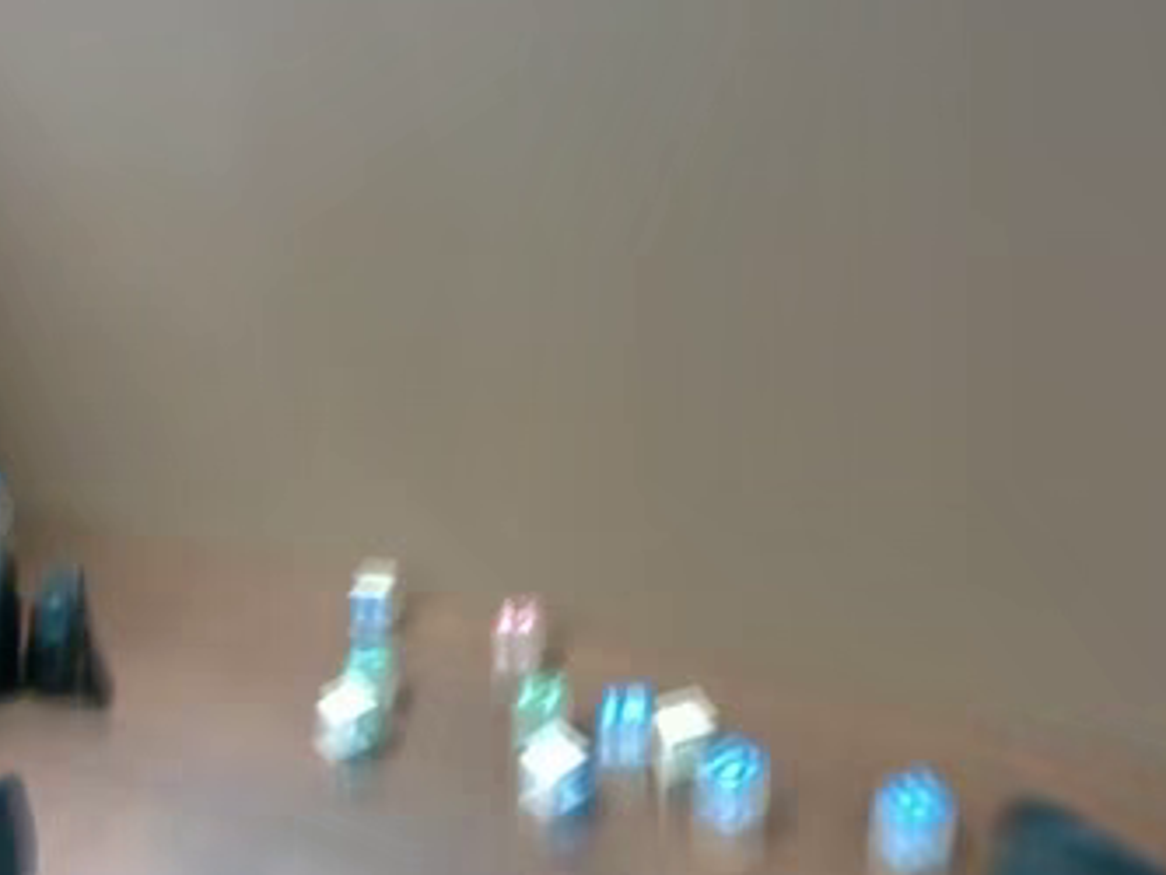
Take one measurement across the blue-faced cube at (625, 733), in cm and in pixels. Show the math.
True size ≈ 5.1 cm
Endpoints: (625, 684), (625, 771)
Size in the image = 771 - 684 = 87 px
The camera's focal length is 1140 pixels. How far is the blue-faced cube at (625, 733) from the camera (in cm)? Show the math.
Distance = focal length · true size / size in the image = 1140 · 5.1 / 87 = 66.8 cm
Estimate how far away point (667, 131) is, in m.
0.610
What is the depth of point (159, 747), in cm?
74.8
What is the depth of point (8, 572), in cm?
50.7
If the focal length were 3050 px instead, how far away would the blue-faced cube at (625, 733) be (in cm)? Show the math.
Distance = focal length · true size / size in the image = 3050 · 5.1 / 87 = 178.8 cm
